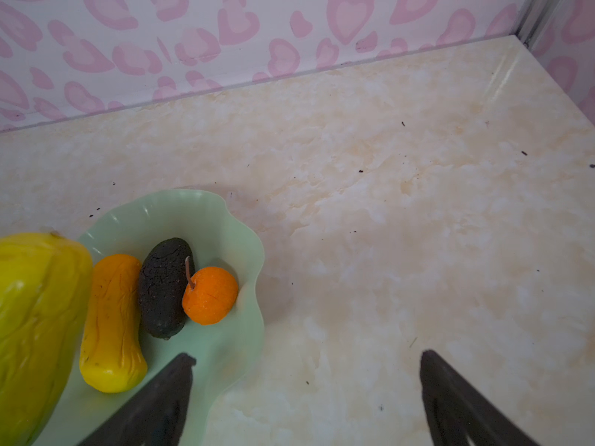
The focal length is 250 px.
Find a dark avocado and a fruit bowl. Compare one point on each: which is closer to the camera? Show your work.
Dark avocado: pixel (163, 274), depth ≈ 23.8 cm
Fruit bowl: pixel (188, 214), depth ≈ 26.7 cm
Comparison: 23.8 < 26.7
Closer to the camera: dark avocado
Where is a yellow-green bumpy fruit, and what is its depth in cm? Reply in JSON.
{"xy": [19, 287], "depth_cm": 10.0}
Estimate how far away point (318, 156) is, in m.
0.342
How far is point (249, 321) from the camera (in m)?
0.207
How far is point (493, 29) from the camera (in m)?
0.428
